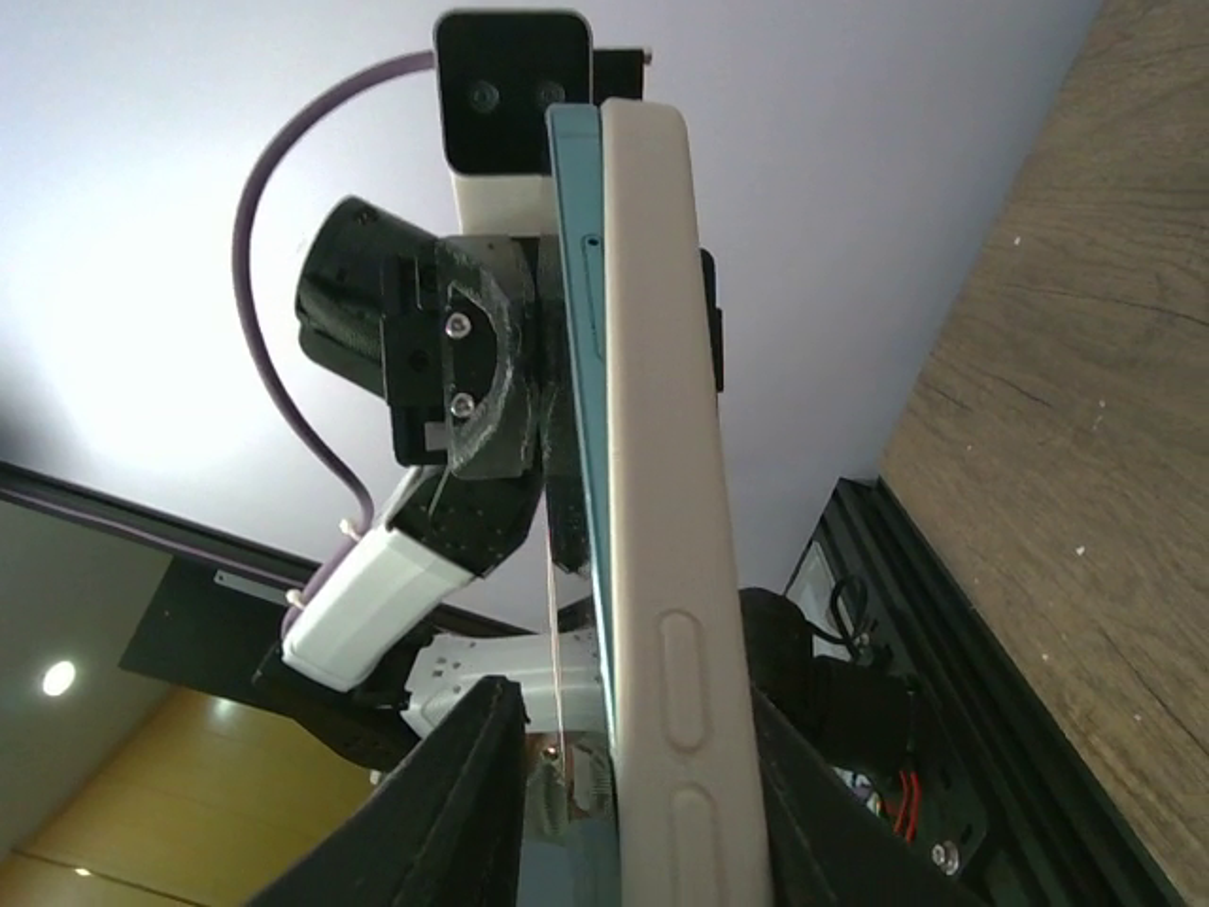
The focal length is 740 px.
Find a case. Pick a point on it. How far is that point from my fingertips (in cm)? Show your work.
Where the fingertips would meet: at (613, 719), depth: about 9.5 cm
Case: at (662, 473), depth: about 8.7 cm
Forward = object depth - fingertip depth = 8.7 - 9.5 = -0.8 cm
Right of the fingertips: about 0.6 cm
Down from the fingertips: about -3.2 cm
Distance = sqrt(forward^2 + right^2 + down^2) = sqrt((-0.8)^2 + 0.6^2 + (-3.2)^2) = 3.4 cm
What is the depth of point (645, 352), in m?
0.094
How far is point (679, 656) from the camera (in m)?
0.077
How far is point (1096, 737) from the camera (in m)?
0.315
